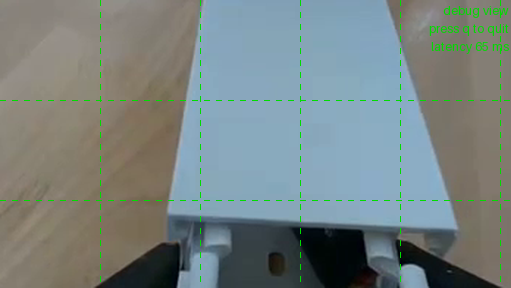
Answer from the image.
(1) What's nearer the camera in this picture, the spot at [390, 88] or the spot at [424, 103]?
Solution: spot at [390, 88]
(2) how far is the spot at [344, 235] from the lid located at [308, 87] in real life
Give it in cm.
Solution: 3.6
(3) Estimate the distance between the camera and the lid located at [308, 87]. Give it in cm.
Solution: 11.4
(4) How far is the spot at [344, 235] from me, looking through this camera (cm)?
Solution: 10.5
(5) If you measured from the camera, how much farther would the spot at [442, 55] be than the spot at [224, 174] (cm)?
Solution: 11.3
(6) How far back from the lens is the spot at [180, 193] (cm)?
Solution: 8.9
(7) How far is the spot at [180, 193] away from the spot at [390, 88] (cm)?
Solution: 5.9
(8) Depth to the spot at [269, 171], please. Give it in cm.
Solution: 9.4
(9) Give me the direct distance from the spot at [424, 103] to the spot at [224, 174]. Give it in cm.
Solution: 11.5
